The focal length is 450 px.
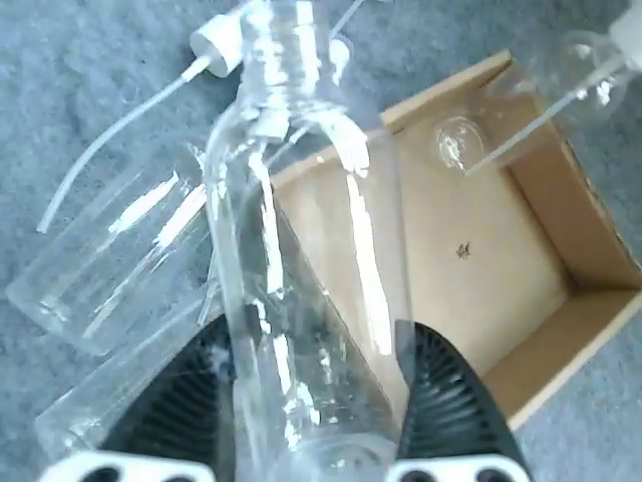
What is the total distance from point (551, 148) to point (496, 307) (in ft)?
0.30

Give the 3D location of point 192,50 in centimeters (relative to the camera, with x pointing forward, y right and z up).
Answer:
(22.2, -6.9, 9.3)

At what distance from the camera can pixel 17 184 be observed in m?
0.19

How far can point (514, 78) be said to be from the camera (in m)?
0.20

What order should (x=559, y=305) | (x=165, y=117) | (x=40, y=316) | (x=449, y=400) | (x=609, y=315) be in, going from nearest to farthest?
(x=449, y=400) < (x=40, y=316) < (x=165, y=117) < (x=609, y=315) < (x=559, y=305)

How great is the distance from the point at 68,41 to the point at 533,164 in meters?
0.24

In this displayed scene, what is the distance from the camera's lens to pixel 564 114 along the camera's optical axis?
191 millimetres

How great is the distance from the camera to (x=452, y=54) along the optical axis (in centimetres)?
27.6

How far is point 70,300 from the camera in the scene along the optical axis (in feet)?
0.62

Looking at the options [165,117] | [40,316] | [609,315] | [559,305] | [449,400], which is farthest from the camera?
[559,305]

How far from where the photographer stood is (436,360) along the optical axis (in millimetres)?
104

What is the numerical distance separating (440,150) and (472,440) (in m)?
0.20

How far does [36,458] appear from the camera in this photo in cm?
17.8

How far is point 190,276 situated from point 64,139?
8.0 centimetres

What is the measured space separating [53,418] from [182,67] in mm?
164

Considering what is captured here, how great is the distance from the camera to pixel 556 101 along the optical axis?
0.19 metres

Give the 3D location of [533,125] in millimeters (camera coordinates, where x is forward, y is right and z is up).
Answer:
(202, 89, 52)

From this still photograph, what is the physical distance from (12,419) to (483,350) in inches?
8.74

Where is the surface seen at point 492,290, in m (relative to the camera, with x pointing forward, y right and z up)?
(0.259, 0.091, -0.028)

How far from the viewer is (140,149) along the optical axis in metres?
0.21

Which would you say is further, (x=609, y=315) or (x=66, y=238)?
(x=609, y=315)

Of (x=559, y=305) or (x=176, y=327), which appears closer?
(x=176, y=327)

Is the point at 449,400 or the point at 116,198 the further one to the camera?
the point at 116,198
